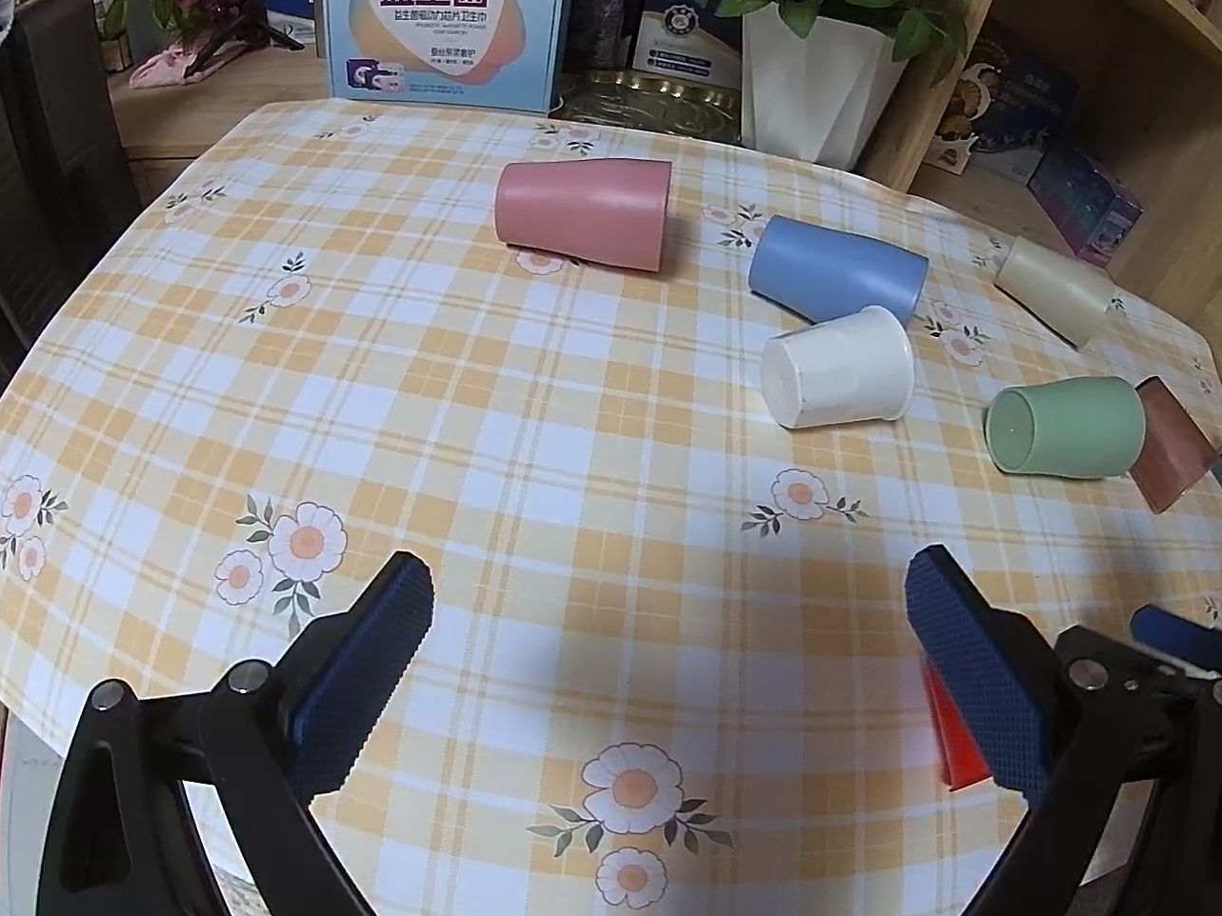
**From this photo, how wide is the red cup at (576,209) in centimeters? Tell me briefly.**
Just about 6 centimetres.

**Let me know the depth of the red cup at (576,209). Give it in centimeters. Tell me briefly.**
Around 33 centimetres.

